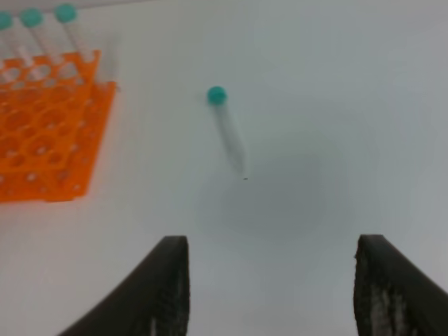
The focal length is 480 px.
The gap between the jaw tips and the rack at (44, 141) is about 40.3cm.
